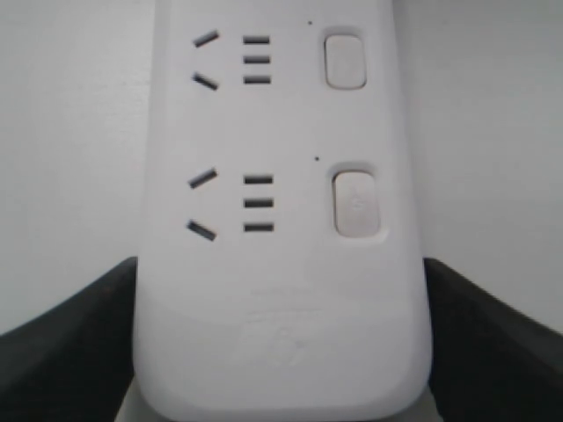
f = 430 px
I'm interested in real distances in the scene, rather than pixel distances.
Checking: how far is the spot at column 347, row 142 from the spot at column 456, row 103? Roughly is fine. -> Approx. 3 in.
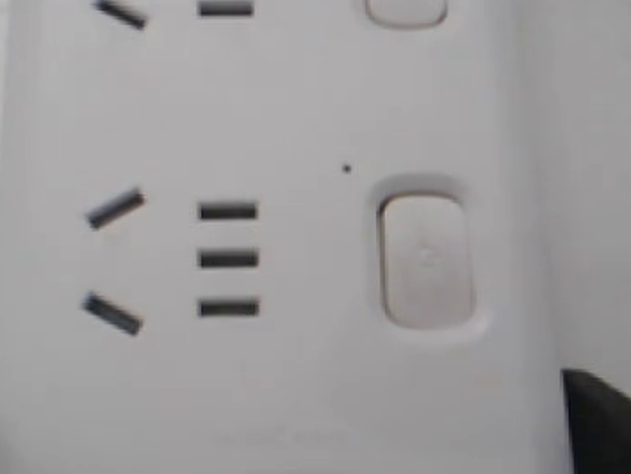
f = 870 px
Checking: how far is the spot at column 478, row 196 from the spot at column 430, row 424? Roughly is fine. -> Approx. 1 in.
